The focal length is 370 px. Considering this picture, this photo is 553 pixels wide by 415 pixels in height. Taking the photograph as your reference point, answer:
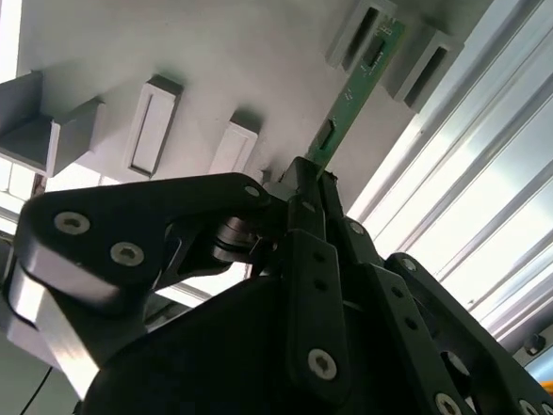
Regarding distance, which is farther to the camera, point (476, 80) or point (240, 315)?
point (476, 80)

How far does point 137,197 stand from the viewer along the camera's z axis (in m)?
0.091

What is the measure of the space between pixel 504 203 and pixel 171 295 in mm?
248

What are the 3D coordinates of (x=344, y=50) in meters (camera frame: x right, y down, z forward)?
(0.032, -0.074, 0.174)

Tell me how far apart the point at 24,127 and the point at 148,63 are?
0.256ft

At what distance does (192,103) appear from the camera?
20.7 centimetres

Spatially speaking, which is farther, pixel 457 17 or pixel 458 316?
pixel 457 17

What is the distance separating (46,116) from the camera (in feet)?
0.715

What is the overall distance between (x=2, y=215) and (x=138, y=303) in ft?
0.850

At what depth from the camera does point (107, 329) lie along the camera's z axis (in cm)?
7.0

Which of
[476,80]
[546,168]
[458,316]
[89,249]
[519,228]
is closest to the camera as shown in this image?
[89,249]

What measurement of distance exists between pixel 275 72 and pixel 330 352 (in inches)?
6.30

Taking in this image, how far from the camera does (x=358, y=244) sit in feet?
0.398

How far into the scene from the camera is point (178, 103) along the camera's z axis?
0.207 m

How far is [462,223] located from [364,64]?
14.0 cm

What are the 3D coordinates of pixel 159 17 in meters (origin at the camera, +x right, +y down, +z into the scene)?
(-0.058, -0.095, 0.185)

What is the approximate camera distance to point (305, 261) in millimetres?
90

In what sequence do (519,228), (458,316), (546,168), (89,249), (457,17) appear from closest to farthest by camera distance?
(89,249)
(458,316)
(457,17)
(546,168)
(519,228)

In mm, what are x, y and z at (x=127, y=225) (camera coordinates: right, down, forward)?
(-32, 4, 81)

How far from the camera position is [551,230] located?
0.242 m

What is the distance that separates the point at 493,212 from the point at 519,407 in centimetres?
18.6

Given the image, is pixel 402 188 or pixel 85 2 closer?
pixel 85 2

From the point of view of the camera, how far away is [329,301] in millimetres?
81
